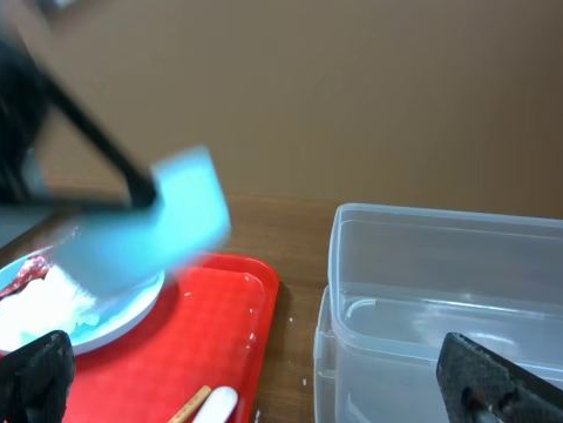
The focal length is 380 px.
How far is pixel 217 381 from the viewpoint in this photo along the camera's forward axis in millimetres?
306

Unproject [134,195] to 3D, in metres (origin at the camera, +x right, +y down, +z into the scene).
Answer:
(-0.071, -0.008, 0.178)

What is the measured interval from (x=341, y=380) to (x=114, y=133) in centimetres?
55.9

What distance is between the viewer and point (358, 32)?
524 mm

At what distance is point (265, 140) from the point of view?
0.604 meters

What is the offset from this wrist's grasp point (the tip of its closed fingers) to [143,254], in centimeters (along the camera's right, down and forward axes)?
(-6.6, -1.2, 10.0)

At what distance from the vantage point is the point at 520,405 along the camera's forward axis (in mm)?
70

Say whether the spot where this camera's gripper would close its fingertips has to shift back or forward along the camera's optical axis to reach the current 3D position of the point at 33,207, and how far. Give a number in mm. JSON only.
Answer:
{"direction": "forward", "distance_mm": 52}

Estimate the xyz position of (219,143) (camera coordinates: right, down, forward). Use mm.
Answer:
(-101, -110, 617)

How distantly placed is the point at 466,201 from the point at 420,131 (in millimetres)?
135

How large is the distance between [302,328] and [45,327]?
0.243 metres

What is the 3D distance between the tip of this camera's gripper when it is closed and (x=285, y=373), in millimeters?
246

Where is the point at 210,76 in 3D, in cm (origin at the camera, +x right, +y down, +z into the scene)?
(-10.9, -20.5, 57.4)

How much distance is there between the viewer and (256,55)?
0.553 meters

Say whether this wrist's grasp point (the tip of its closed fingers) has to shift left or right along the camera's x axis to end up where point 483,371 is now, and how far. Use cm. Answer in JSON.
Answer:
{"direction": "right", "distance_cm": 4.8}

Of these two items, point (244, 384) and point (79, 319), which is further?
point (79, 319)

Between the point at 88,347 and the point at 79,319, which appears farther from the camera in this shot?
the point at 79,319

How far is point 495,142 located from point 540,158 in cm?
6.6

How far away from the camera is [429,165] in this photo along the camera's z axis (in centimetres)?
58.7

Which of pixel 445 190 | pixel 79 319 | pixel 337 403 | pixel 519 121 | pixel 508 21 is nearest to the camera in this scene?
pixel 337 403

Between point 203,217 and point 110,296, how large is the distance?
0.066 m

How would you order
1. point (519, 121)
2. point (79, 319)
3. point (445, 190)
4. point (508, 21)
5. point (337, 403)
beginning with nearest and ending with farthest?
point (337, 403)
point (79, 319)
point (508, 21)
point (519, 121)
point (445, 190)

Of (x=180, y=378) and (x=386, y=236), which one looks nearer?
(x=180, y=378)

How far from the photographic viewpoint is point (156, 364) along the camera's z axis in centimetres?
31.7

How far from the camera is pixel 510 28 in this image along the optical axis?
0.500m

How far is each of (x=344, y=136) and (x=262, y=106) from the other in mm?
134

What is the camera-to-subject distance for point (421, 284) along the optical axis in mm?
396
